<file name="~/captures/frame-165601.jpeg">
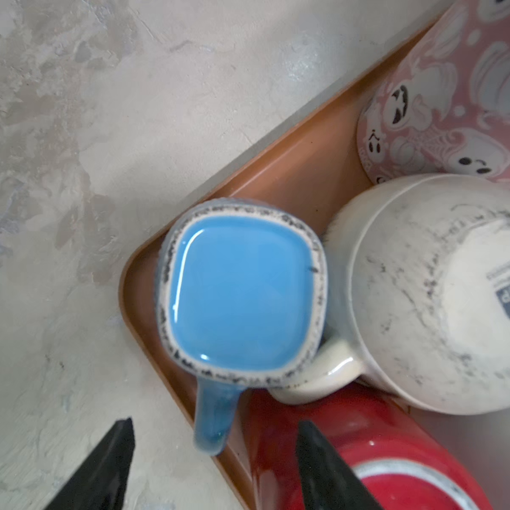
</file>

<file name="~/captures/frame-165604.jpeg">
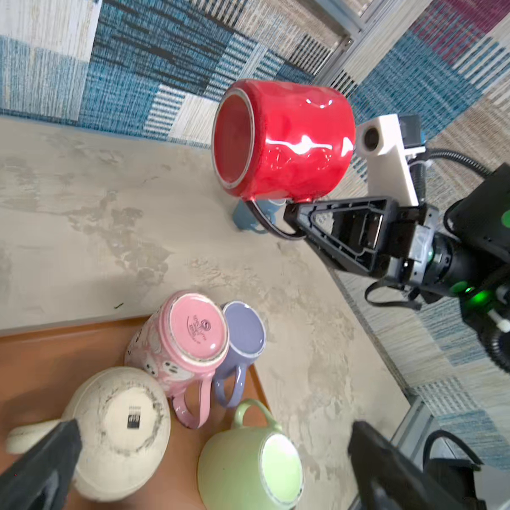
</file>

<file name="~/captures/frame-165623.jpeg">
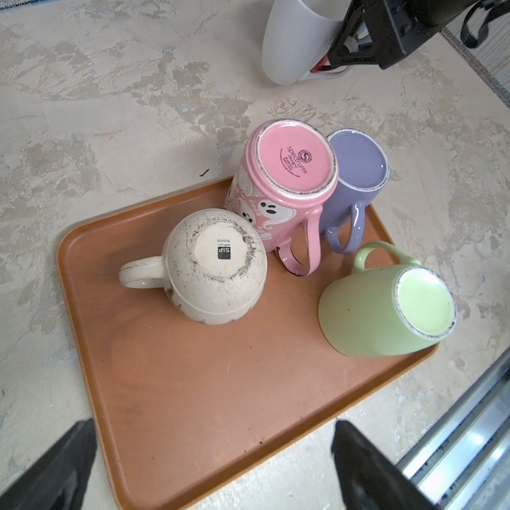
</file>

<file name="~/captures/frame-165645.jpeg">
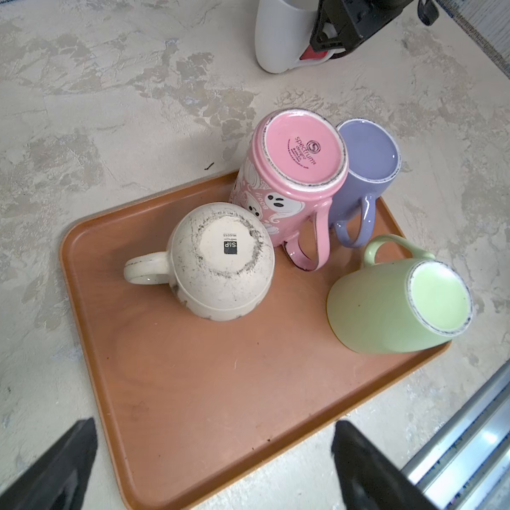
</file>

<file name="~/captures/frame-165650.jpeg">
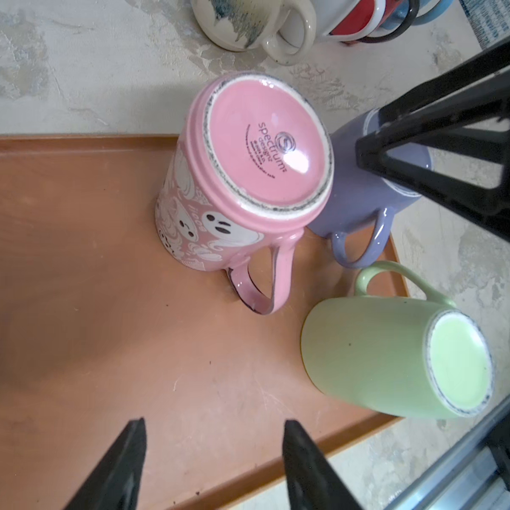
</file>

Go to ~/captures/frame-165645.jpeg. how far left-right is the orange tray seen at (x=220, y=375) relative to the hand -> 0.9 centimeters to the right
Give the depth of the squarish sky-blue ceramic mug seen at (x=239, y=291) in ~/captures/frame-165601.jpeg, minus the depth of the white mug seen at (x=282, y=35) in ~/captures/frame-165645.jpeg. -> -26.1 centimeters
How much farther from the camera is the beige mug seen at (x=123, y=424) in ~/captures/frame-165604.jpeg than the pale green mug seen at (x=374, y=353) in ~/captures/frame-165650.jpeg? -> 5.5 centimeters
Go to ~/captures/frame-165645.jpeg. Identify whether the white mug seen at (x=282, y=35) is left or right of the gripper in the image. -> right
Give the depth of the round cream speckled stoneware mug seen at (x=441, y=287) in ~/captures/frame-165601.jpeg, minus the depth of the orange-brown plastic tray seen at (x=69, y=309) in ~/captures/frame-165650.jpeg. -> -10.5 centimeters
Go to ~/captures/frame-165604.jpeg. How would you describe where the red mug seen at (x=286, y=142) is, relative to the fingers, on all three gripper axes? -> 5.2 centimeters to the right, 5.9 centimeters up, 14.4 centimeters forward
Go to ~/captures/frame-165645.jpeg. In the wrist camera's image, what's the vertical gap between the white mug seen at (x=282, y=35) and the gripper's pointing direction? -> 14.7 centimeters up
